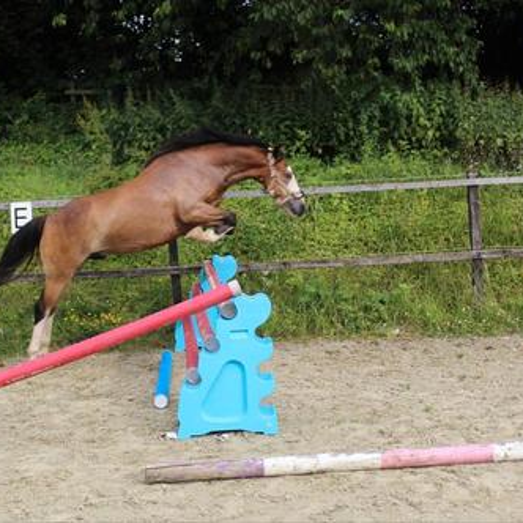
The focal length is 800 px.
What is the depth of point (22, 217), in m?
6.885
